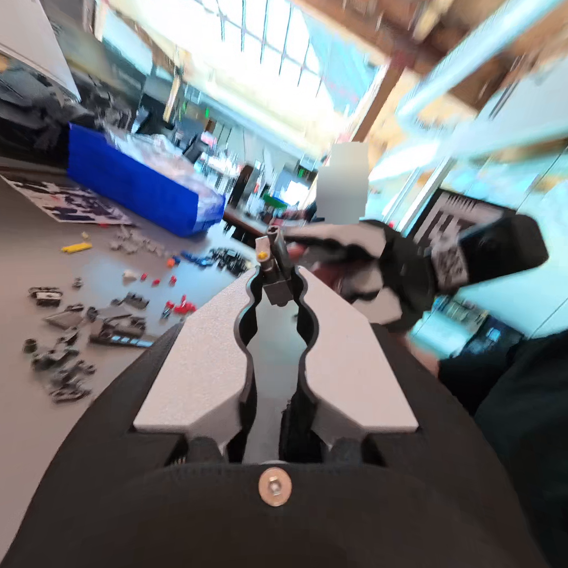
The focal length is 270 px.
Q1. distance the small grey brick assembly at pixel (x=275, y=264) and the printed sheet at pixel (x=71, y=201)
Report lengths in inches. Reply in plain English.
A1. I'd say 20 in.

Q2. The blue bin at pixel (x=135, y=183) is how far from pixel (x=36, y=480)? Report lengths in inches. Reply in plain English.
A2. The distance is about 21 in.

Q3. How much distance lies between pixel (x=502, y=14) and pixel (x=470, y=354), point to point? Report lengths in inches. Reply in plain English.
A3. I get 114 in.

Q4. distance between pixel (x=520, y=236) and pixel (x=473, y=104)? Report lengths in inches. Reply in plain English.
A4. I get 189 in.

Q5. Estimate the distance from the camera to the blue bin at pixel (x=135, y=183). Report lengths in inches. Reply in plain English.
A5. Roughly 22 in from the viewpoint.

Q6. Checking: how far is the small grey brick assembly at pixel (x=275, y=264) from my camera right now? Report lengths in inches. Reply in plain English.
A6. 5 in, roughly.

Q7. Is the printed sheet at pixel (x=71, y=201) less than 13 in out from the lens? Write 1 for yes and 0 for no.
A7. 0

